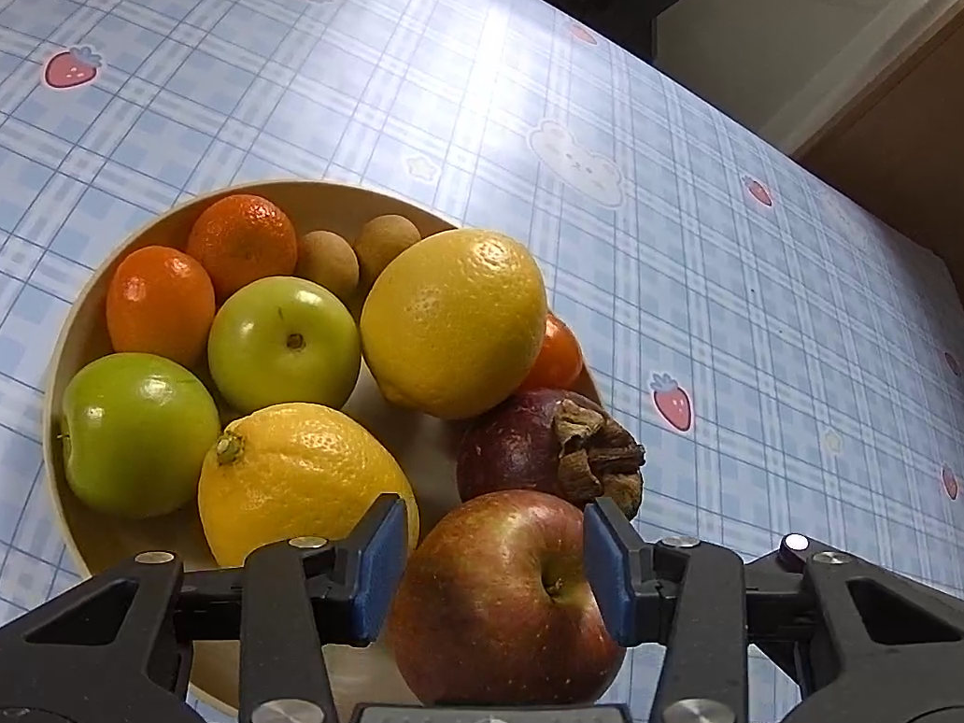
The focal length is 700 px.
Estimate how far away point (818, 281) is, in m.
0.476
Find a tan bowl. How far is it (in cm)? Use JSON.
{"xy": [364, 676], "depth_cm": 19.1}
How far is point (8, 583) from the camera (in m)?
0.157
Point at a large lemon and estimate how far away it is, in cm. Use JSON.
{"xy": [452, 318], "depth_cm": 20.6}
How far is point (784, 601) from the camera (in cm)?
9.1
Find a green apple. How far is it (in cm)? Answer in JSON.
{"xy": [281, 343], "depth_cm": 19.7}
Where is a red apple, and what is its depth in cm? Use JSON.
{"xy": [494, 617], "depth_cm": 14.7}
